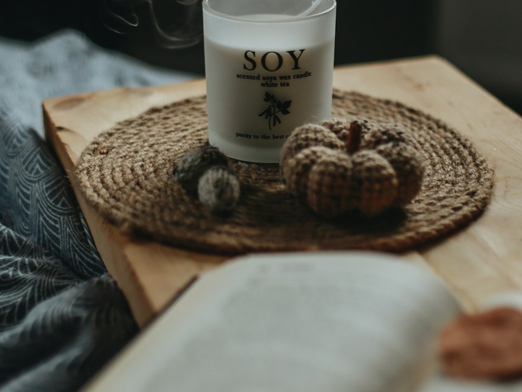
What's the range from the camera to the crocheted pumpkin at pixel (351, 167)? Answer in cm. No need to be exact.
72 centimetres

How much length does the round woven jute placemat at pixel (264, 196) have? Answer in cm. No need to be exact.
25 centimetres

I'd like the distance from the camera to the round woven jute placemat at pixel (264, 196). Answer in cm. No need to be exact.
78 centimetres

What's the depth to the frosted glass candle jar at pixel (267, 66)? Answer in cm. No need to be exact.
78 centimetres

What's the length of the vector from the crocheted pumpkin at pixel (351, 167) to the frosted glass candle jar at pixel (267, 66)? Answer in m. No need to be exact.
0.10 metres

